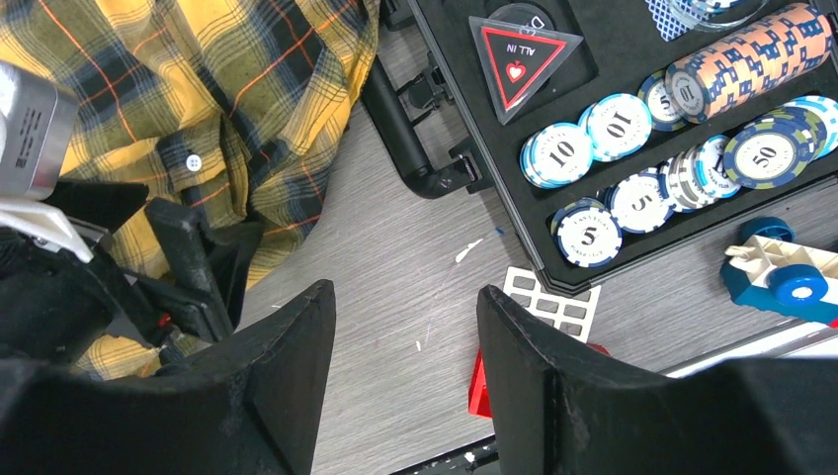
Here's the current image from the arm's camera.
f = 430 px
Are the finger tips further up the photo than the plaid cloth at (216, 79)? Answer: No.
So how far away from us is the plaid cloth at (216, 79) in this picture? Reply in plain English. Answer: Roughly 304 millimeters from the viewpoint.
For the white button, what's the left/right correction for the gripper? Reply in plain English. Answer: 163 millimeters to the left.
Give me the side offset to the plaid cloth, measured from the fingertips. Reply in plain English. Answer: About 137 millimeters to the left.
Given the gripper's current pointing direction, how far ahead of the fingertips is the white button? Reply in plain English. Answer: Something like 172 millimeters.
